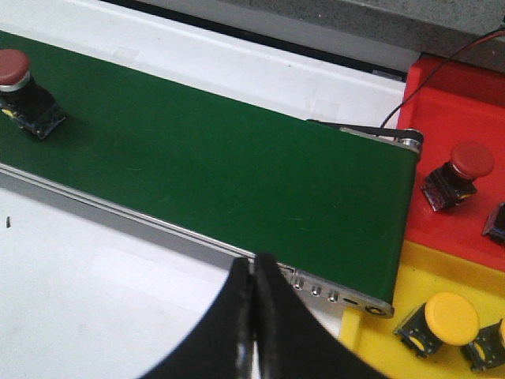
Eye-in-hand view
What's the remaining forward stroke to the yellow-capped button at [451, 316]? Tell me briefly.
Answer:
Looks like 0.13 m.
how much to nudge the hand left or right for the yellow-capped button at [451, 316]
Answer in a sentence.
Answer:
It comes to 0.14 m right.
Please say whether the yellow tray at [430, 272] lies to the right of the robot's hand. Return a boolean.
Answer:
true
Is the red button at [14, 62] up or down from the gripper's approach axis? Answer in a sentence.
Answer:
Go up.
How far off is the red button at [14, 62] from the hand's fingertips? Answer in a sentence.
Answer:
Distance is 0.31 m.
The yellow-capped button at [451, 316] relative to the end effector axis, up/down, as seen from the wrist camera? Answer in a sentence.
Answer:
The yellow-capped button at [451, 316] is 0.12 m down.
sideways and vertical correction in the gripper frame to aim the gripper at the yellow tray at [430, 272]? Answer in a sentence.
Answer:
You'd move 0.17 m right and 0.14 m down.
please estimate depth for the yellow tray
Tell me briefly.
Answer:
0.37 m or so.
